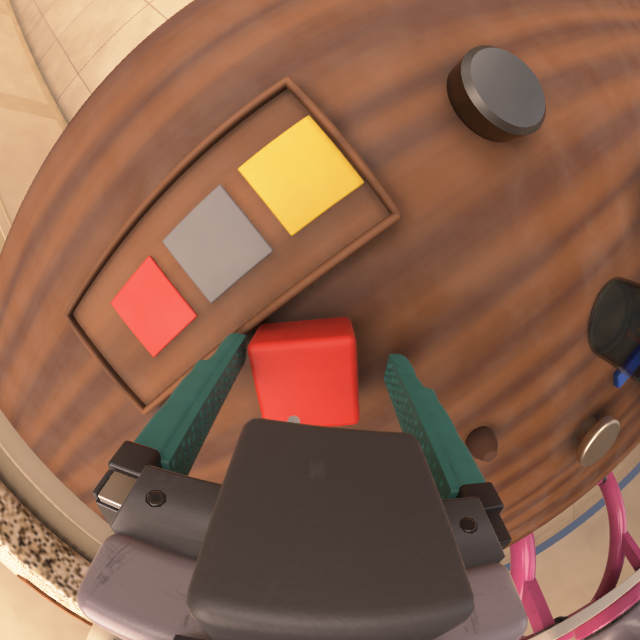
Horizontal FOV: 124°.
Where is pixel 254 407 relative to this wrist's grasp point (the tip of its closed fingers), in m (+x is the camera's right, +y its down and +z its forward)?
(-0.043, 0.039, 0.029)

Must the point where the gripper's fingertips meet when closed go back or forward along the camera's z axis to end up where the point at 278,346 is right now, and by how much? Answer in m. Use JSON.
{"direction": "back", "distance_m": 0.024}

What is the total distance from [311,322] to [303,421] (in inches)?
2.19

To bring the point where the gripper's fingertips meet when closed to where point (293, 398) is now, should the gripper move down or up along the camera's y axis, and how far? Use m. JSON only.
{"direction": "down", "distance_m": 0.020}

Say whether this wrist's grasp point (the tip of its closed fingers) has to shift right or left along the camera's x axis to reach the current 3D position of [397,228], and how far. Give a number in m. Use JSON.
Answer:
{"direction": "right", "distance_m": 0.045}

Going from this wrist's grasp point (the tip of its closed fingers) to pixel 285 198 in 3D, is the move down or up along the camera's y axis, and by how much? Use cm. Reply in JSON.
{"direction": "up", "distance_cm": 8.4}

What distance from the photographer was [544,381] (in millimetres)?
189

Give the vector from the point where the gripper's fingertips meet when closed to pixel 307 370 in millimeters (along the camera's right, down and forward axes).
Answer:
(-4, 4, -21)

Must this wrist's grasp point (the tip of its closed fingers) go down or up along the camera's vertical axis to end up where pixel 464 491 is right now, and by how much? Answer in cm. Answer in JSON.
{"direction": "down", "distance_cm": 2.9}

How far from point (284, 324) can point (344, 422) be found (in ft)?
0.21

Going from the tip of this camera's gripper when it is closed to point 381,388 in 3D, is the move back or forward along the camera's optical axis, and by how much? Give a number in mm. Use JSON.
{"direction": "forward", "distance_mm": 22}

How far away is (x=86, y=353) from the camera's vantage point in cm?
18.7

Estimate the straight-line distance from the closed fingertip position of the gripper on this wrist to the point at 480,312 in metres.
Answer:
0.11

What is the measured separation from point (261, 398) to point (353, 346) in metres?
0.06

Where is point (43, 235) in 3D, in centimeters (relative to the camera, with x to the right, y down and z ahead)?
(-21.9, -6.7, 15.5)

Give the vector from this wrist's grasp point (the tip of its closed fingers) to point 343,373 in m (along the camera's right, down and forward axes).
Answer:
(0.014, 0.005, -0.020)

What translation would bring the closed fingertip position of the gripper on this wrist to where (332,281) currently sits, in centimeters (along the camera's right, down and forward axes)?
(0.9, -4.3, 0.0)

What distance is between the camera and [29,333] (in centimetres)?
18.3

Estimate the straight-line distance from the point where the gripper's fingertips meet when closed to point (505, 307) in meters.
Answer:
0.13

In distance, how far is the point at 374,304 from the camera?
171 mm
